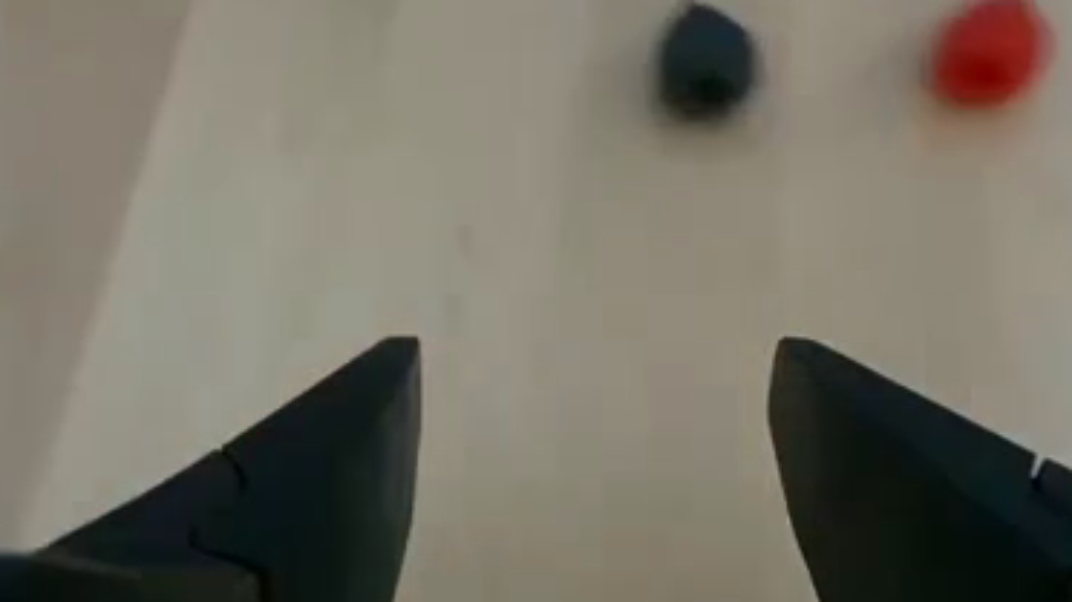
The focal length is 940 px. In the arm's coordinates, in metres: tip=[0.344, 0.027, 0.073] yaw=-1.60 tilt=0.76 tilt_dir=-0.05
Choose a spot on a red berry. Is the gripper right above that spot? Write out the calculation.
Red berry: at (992, 50)
Going straight down, the gripper lands at: (562, 488)
Offset right in the image ≈ 0.094 m
Offset up in the image ≈ 0.089 m
Image right, in the arm's axes = (cos(yaw), sin(yaw)) = (cos(-1.60), sin(-1.60)) = (-0.029, -1.000)
Image up, in the arm's axes = (-sin(yaw), cos(yaw)) = (1.000, -0.029)
Move = offset right × image right + offset up × image up = 0.094 × (-0.029, -1.000) + 0.089 × (1.000, -0.029) = (0.086, -0.097) m
Goal = tip + move = (0.344, 0.027) + (0.086, -0.097) = (0.430, -0.070) m
Length of the move = √(0.086² + (-0.097)²) = 0.130 m
Lined up (within 0.02 m)? 0.130 ≥ 0.02, so no
